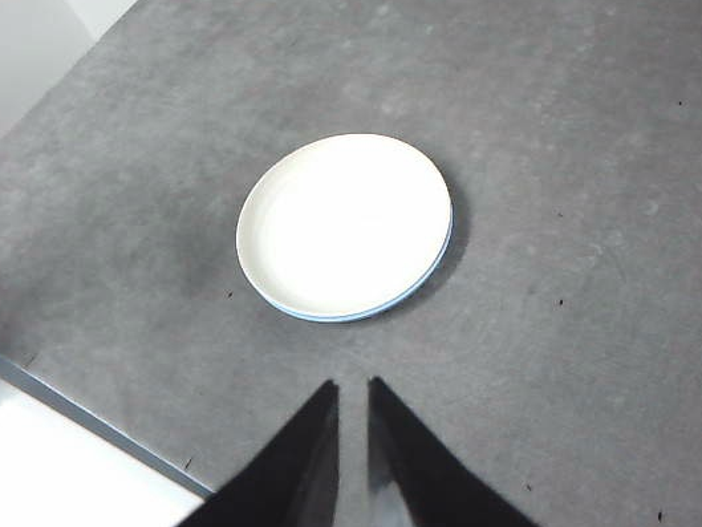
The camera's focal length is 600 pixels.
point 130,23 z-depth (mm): 890
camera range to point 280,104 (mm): 705
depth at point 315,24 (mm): 771
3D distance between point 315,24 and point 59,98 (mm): 373
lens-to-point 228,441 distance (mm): 498
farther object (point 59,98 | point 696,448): point 59,98
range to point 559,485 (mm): 415
